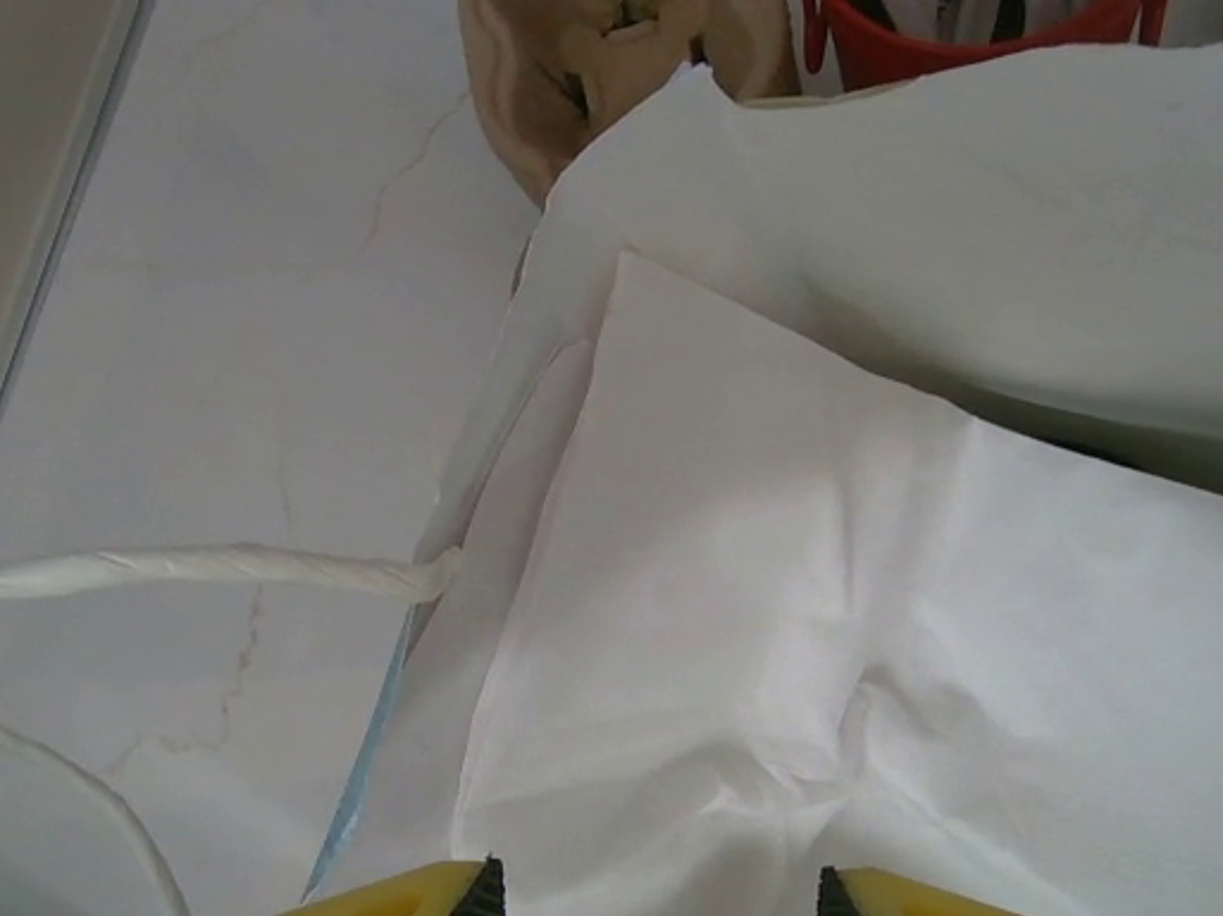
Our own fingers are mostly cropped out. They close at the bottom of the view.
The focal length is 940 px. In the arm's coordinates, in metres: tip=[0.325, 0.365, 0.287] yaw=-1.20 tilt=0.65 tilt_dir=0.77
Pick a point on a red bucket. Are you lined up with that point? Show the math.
Red bucket: at (878, 53)
Going straight down, the gripper lands at: (858, 748)
Error right in the image ≈ 0.017 m
Error up in the image ≈ 0.207 m
Image right, in the arm's axes = (cos(yaw), sin(yaw)) = (cos(-1.20), sin(-1.20)) = (0.362, -0.932)
Image up, in the arm's axes = (-sin(yaw), cos(yaw)) = (0.932, 0.362)
Move = error right × image right + error up × image up = 0.017 × (0.362, -0.932) + 0.207 × (0.932, 0.362) = (0.199, 0.059) m
New position = tip + move = (0.325, 0.365) + (0.199, 0.059) = (0.524, 0.424) m
Distance to move = √(0.199² + 0.059²) = 0.208 m
Lined up (within 0.02 m)? 0.208 ≥ 0.02, so no
